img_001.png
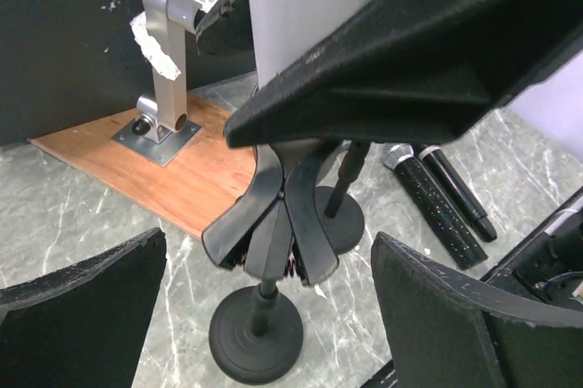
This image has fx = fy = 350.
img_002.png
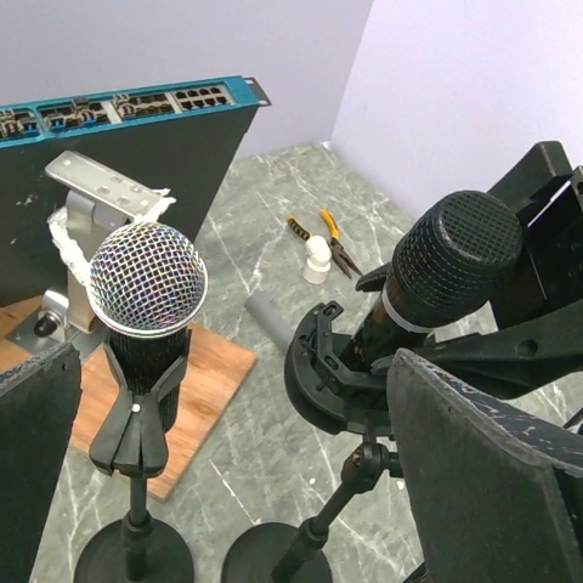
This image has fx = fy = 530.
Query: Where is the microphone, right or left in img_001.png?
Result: Right
